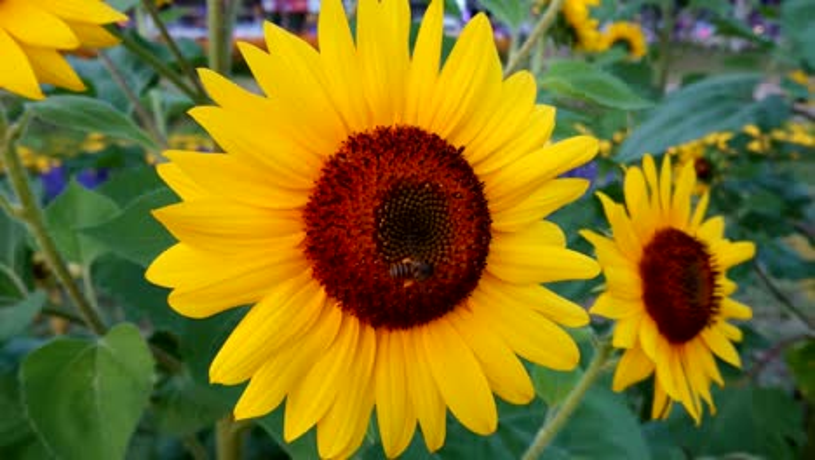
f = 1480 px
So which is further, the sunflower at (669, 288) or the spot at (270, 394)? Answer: Seen from the camera, of the sunflower at (669, 288) and the spot at (270, 394) the further one is the sunflower at (669, 288).
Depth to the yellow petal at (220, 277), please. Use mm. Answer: Measured from the camera, the yellow petal at (220, 277) is 447 mm away.
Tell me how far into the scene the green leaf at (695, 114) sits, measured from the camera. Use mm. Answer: From where the picture was taken, the green leaf at (695, 114) is about 771 mm away.
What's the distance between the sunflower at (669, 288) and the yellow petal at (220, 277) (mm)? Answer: The direct distance between the sunflower at (669, 288) and the yellow petal at (220, 277) works out to 208 mm.
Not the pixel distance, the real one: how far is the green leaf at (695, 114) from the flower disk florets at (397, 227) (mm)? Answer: The Euclidean distance from the green leaf at (695, 114) to the flower disk florets at (397, 227) measures 332 mm.
